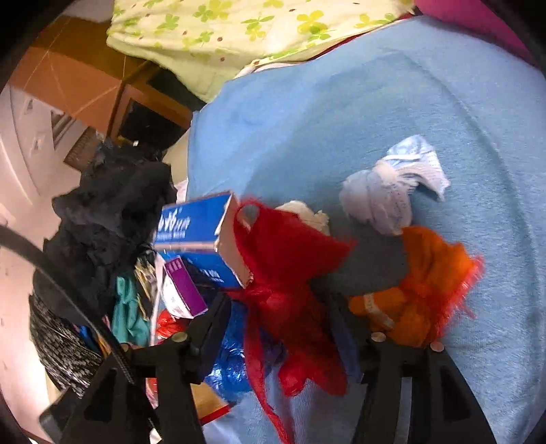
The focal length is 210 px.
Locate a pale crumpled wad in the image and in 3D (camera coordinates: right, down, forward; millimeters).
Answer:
[389,195], at (62, -25, 102)

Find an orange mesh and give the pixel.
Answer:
[427,283]

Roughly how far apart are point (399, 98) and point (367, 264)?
0.532 feet

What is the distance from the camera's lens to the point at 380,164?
110mm

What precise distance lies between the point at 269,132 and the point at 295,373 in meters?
0.32

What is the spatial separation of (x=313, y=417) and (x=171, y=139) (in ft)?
3.34

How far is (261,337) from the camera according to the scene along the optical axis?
0.12 meters

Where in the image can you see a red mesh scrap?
[290,260]

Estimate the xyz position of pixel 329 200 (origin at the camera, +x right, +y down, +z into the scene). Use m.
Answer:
(0.043, -0.032, 0.165)

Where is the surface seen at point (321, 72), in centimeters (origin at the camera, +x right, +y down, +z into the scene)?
(8.0, -29.6, 27.6)

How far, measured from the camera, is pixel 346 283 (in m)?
0.13

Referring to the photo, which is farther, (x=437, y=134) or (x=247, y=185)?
(x=247, y=185)

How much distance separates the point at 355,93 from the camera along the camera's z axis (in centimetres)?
18.8

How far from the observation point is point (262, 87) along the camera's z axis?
0.35 m

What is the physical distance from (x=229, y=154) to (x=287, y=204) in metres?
0.27

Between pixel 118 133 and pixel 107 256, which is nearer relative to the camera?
pixel 107 256

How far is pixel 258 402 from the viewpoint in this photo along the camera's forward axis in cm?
13.9

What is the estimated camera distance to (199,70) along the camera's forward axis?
60.6 cm

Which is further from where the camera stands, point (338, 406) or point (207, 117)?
point (207, 117)

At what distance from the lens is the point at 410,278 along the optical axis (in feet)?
0.29
